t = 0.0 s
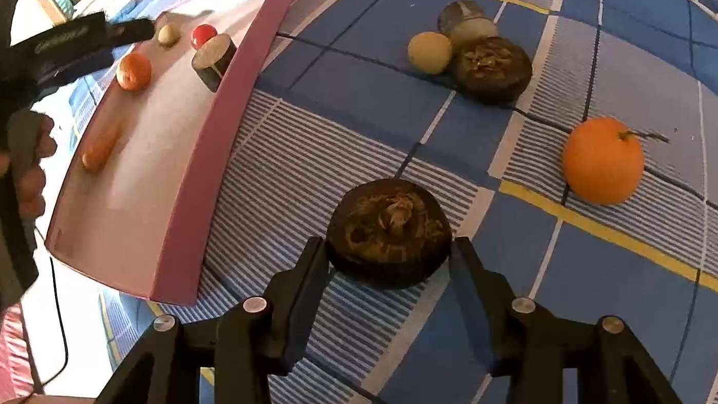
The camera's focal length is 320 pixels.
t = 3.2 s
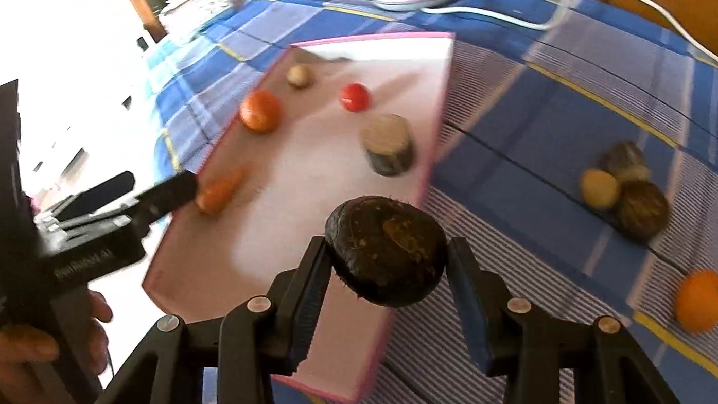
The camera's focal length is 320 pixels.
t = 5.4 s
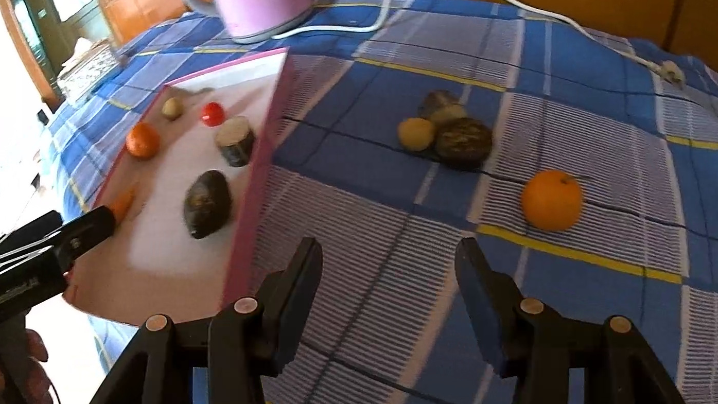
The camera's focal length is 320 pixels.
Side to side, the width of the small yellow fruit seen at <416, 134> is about 1.1 inches.
